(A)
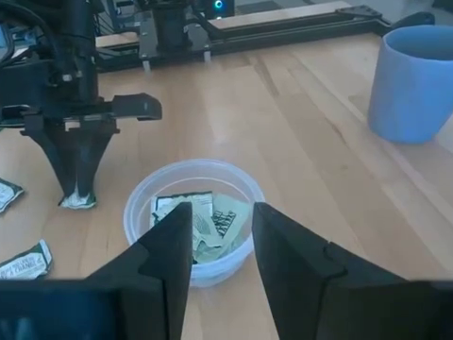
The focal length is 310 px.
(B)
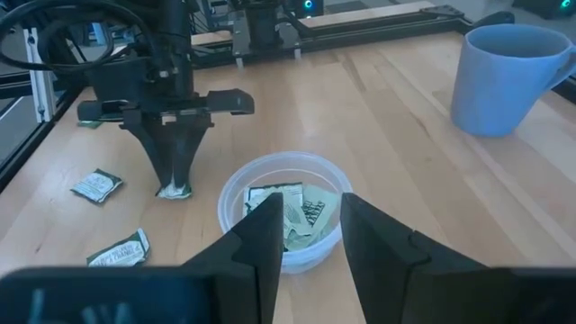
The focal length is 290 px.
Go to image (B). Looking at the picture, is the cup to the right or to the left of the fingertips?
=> right
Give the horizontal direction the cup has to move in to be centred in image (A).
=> left
